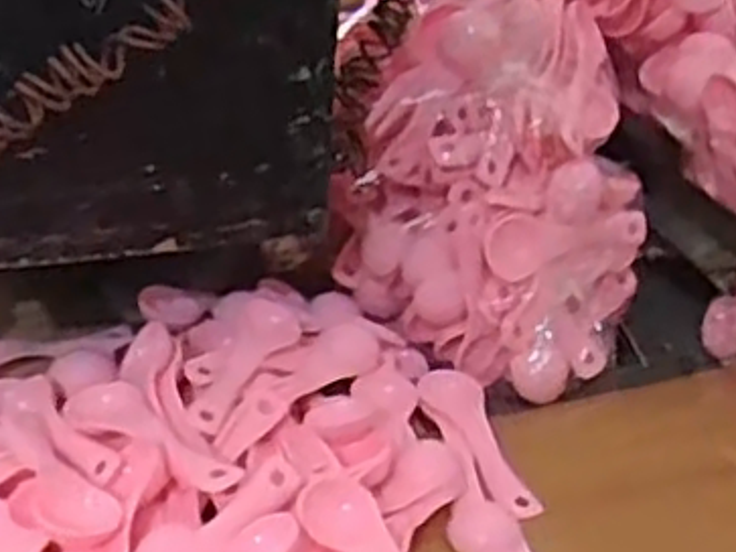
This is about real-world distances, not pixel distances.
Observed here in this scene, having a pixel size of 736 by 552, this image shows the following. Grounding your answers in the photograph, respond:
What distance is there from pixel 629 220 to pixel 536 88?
3.87 inches

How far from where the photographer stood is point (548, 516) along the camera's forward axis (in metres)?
0.587

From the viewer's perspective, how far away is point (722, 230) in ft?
2.327

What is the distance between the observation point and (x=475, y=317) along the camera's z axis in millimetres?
665

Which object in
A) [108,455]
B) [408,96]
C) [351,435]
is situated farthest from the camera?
[408,96]

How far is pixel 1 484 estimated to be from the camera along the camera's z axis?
548 millimetres

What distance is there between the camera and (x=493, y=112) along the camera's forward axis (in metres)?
0.657

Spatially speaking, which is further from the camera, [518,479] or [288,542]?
[518,479]

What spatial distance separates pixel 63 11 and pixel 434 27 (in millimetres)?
216

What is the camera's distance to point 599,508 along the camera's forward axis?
0.589 meters

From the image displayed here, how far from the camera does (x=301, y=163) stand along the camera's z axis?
60.1cm

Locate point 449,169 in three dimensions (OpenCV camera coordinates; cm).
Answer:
(4.6, -6.1, 66.8)

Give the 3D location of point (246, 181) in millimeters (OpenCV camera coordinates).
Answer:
(-60, -47, 594)

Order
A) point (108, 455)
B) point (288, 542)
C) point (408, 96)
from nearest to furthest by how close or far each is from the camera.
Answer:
1. point (288, 542)
2. point (108, 455)
3. point (408, 96)

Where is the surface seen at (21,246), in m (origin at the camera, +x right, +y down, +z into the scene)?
(-0.166, -0.014, 0.576)

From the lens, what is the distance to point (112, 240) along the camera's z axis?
1.919 feet

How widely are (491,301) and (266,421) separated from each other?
0.494ft

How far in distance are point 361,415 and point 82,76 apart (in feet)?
0.715

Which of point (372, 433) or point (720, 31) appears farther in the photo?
point (720, 31)

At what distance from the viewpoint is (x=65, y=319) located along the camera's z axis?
73.1 centimetres

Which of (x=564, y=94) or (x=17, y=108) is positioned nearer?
(x=17, y=108)

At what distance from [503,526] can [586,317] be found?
0.525 ft

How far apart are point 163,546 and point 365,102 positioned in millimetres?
295
